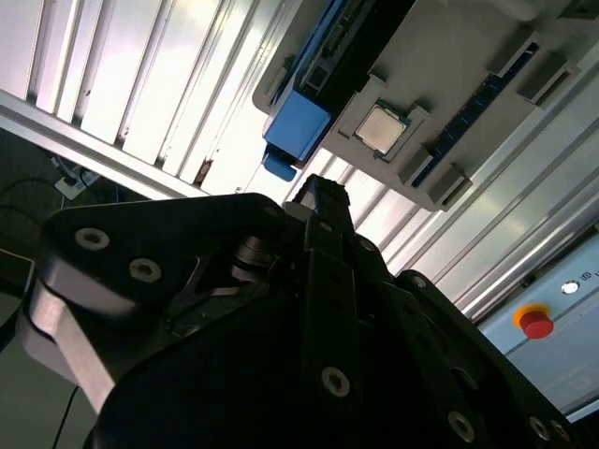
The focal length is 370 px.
the disk seen at (299, 127) z-depth - 17 centimetres
range to the red button seen at (535, 324) - 38 centimetres
the surface at (291, 207) depth value - 14 centimetres
extra depth of the surface at (66, 28) over the surface at (103, 371) - 23 centimetres
lens-to-surface at (495, 154) distance - 34 centimetres
